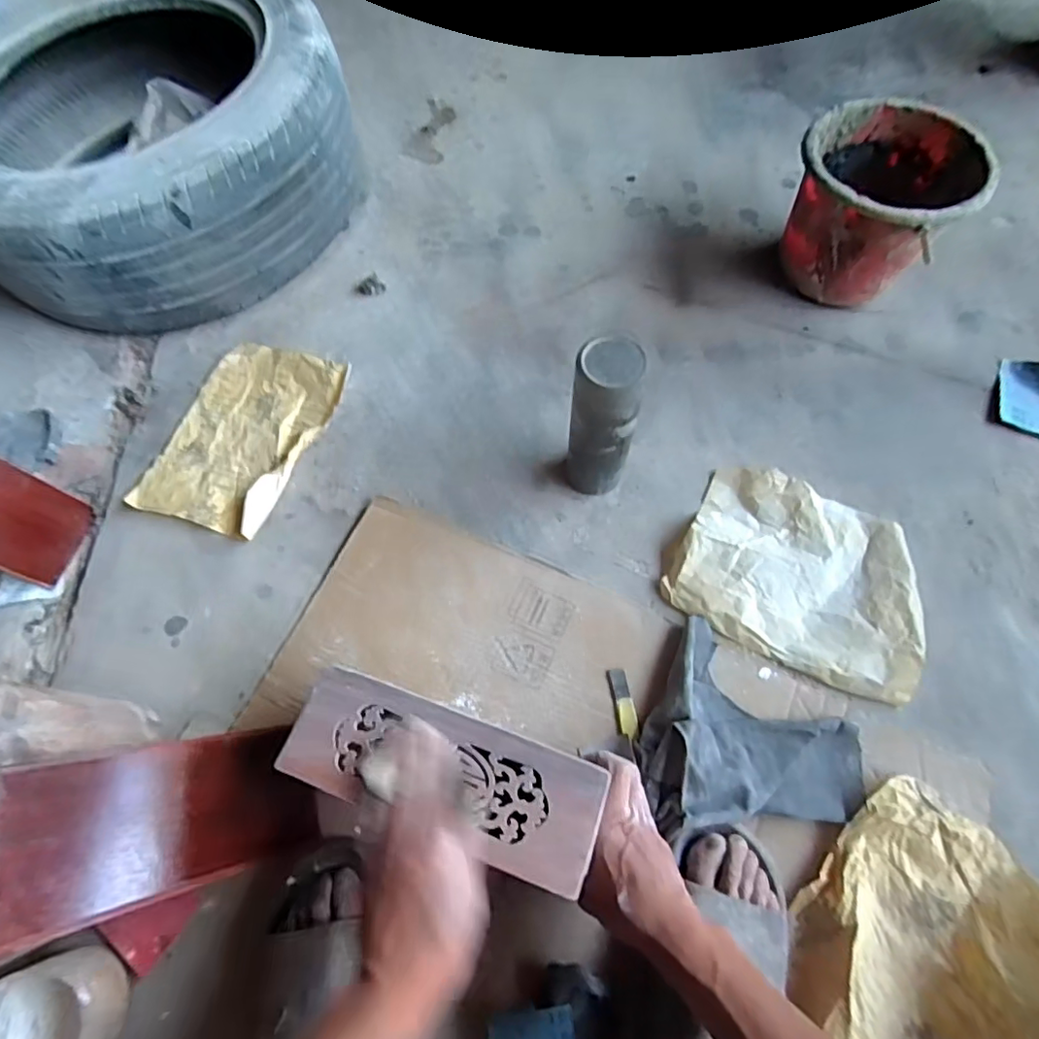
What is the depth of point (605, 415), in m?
0.578
